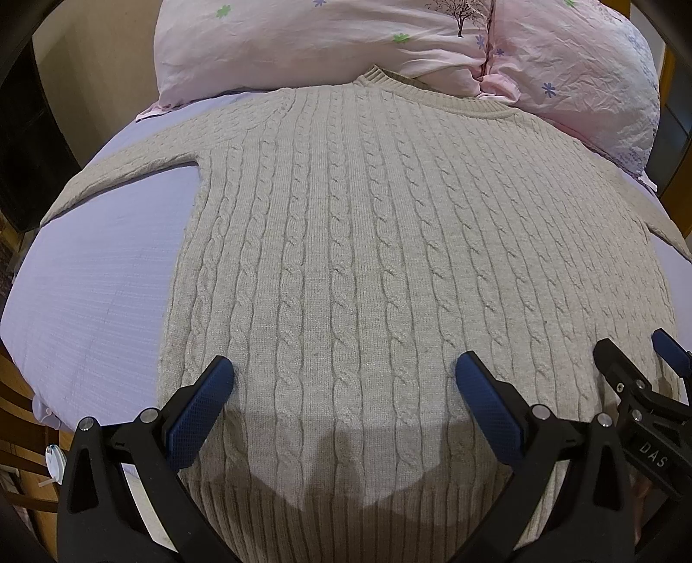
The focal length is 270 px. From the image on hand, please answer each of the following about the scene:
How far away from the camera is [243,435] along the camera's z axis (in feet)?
0.342

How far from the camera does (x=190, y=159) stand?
22.4cm

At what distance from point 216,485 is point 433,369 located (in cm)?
12.2

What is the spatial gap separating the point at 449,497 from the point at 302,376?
0.310 feet

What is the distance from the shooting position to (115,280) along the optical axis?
0.520ft

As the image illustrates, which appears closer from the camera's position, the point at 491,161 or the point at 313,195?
the point at 313,195

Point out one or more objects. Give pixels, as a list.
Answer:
- beige cable-knit sweater (346, 242)
- pale lilac sheet (99, 277)

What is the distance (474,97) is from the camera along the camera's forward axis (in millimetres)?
302

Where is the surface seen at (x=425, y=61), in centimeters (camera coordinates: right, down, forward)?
(10.9, -29.8, 25.7)

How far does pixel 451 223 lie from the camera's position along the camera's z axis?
0.542ft

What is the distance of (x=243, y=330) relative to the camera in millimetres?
130

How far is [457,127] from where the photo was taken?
0.787ft

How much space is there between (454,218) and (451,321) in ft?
0.247

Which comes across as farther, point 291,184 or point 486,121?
point 486,121

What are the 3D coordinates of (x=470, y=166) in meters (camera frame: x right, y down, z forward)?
(0.111, -0.101, 0.200)

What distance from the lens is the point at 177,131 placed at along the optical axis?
10.18 inches

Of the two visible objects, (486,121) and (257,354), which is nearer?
(257,354)

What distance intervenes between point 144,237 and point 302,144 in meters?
0.162
